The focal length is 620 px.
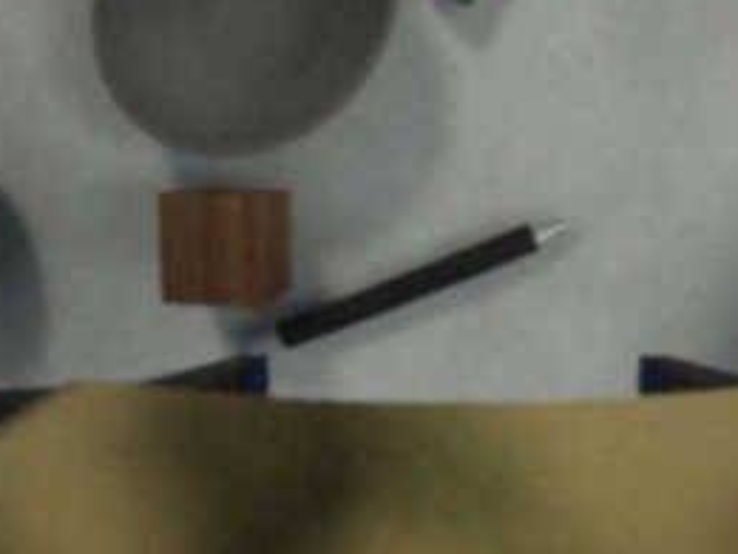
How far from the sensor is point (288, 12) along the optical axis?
0.199 metres

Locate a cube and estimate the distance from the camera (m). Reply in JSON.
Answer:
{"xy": [225, 248], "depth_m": 0.184}

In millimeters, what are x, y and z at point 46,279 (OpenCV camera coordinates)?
(-131, 5, 232)

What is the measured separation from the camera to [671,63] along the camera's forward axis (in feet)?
0.622

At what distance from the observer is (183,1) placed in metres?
0.200

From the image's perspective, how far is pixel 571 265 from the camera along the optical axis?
20.6cm

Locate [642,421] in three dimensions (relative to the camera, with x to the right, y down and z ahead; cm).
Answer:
(2.4, 1.3, 5.1)

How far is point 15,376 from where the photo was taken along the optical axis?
24.1cm

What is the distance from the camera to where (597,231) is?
0.203 metres

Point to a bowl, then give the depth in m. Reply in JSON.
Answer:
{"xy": [245, 1], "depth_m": 0.200}

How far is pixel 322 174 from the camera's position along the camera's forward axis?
0.692 ft

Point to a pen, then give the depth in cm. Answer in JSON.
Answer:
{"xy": [407, 288], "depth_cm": 20.3}

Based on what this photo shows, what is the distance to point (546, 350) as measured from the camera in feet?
0.695
